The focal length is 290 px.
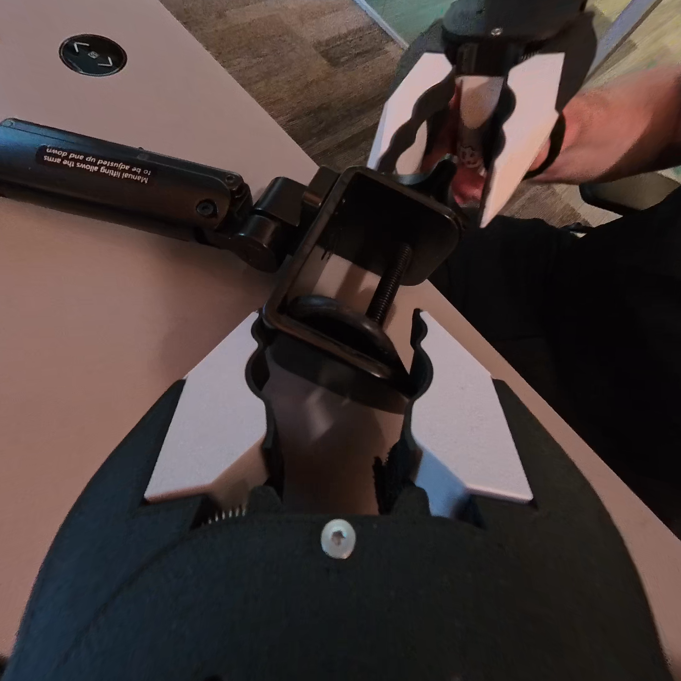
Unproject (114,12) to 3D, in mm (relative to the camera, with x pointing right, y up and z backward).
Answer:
(-150, 217, -189)

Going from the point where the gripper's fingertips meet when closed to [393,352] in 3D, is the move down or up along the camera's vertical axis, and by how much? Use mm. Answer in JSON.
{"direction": "down", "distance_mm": 20}

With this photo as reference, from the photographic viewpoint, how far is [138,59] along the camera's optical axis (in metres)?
0.18

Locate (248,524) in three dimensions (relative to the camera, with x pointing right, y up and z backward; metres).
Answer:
(-0.016, -0.033, -0.051)

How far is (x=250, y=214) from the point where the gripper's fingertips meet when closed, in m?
0.06

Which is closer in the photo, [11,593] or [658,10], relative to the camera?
[11,593]

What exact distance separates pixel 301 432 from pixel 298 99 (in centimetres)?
150.6

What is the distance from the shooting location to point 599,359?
29.0 cm

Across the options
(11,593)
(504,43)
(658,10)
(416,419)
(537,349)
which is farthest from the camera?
(658,10)

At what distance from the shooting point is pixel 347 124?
1222 millimetres

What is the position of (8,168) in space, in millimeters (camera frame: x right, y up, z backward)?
(-148, 77, -128)

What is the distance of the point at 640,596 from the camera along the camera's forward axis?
4.6cm

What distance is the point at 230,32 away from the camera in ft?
4.01

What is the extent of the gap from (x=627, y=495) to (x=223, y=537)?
23.6 cm

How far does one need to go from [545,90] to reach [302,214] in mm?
140

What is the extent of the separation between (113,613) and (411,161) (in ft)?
0.76

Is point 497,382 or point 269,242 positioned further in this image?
point 269,242

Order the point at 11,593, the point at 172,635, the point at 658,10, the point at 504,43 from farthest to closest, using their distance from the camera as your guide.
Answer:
the point at 658,10, the point at 504,43, the point at 11,593, the point at 172,635

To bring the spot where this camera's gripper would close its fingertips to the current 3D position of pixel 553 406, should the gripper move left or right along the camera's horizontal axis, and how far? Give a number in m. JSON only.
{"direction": "right", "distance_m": 0.247}

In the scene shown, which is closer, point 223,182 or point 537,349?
point 223,182

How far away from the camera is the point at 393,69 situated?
1381 mm

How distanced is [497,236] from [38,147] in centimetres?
48.0

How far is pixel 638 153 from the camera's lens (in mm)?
287

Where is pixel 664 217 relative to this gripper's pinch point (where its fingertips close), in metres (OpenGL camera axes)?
(0.297, 0.097, -0.110)

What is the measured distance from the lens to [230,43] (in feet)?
3.95

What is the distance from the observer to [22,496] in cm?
11.5

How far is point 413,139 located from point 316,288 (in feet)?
0.36
